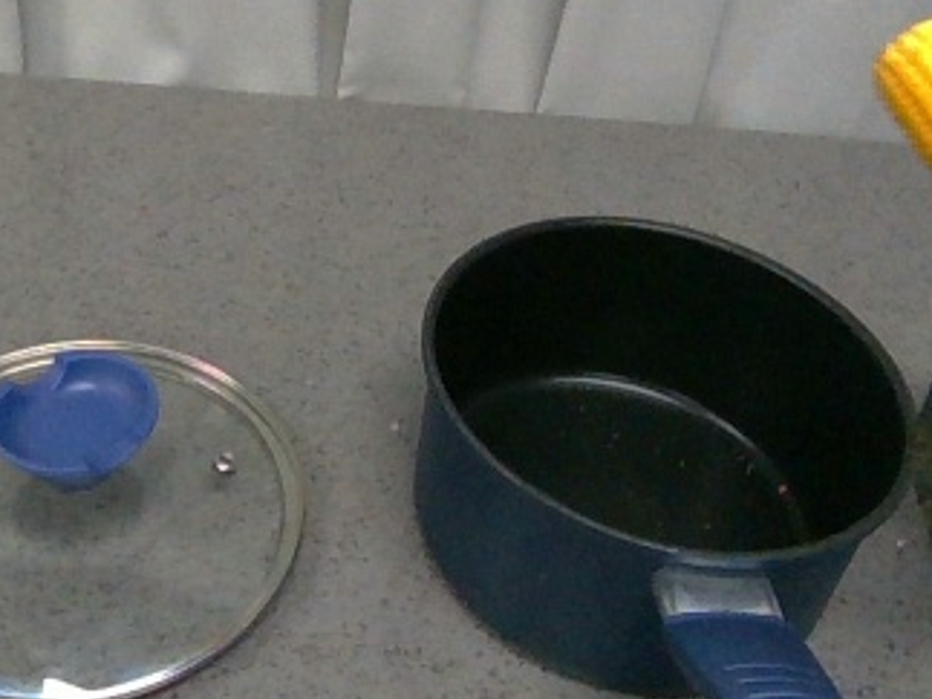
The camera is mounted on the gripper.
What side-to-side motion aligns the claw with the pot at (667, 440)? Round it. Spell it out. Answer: right by fourteen centimetres
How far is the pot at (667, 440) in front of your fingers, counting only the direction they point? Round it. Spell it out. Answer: twenty-nine centimetres
